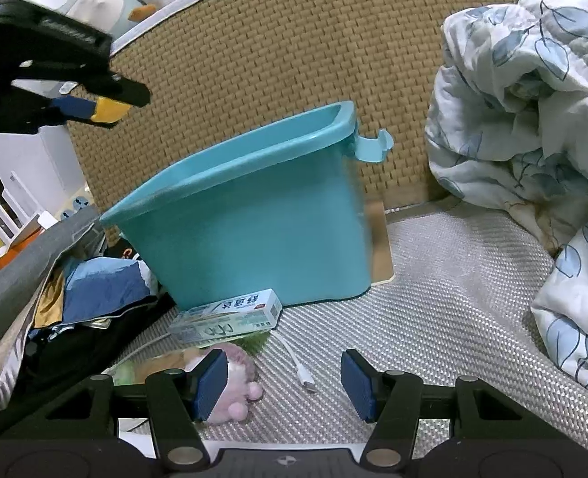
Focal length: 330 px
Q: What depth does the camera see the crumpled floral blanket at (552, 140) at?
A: 19.3 centimeters
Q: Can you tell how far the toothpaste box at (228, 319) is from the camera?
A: 30.2 centimeters
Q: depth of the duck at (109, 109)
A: 20.3 centimeters
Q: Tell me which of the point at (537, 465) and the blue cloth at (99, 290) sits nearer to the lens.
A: The point at (537, 465)
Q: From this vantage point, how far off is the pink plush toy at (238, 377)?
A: 21.4 centimeters
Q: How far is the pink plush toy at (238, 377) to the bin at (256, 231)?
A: 12.1 centimeters
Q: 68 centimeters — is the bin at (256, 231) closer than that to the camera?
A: Yes
